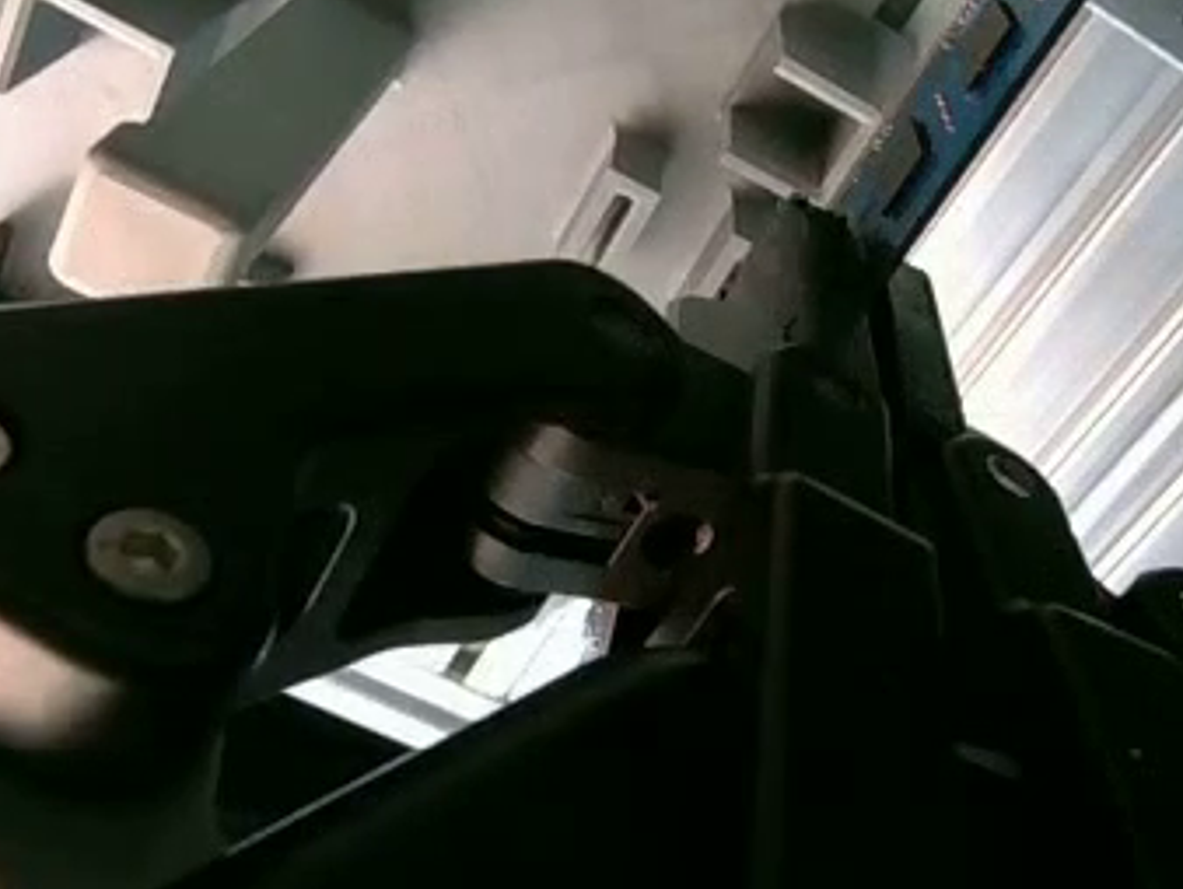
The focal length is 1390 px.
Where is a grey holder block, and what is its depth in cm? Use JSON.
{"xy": [187, 194], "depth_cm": 23.1}
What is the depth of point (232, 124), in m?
0.261
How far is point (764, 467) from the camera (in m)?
0.109
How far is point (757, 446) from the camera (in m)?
0.114
